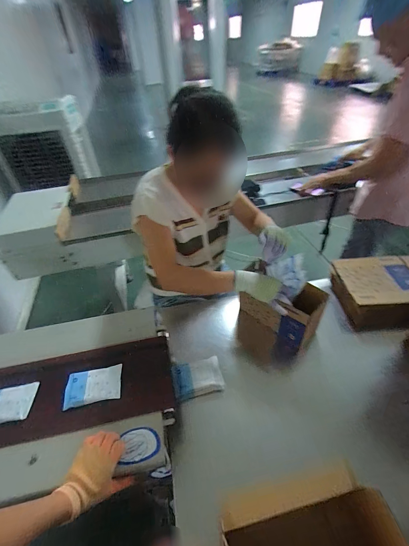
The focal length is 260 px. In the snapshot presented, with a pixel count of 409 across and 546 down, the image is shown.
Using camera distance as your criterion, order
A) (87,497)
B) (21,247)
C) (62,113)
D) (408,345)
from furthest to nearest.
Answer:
(62,113), (21,247), (408,345), (87,497)

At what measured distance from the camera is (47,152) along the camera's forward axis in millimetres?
1754

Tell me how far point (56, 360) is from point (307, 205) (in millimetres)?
1218

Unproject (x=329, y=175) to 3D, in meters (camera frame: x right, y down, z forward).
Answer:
(0.561, -0.437, 1.163)

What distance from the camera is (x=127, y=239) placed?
116.8cm

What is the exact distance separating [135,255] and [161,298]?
34.5 cm

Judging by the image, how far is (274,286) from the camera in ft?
2.284

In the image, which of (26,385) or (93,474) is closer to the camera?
(93,474)

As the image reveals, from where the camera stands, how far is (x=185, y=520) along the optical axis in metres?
0.619

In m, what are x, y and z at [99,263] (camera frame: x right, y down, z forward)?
(-0.528, -0.049, 1.299)

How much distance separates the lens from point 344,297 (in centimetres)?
83.1

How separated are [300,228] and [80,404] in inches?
50.22

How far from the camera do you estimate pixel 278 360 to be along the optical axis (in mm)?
814

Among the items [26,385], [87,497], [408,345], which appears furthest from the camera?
[408,345]

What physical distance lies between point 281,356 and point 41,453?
648 mm

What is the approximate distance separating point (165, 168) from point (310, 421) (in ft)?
3.106

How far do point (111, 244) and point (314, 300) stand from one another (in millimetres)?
900

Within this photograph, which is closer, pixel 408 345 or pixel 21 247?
pixel 408 345

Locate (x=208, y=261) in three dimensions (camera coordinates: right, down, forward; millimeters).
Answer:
(16, -41, 965)

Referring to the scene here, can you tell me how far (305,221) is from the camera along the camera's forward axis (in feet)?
4.552

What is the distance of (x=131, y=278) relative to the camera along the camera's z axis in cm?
202.0

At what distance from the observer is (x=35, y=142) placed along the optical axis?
66.11 inches

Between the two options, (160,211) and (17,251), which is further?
(17,251)
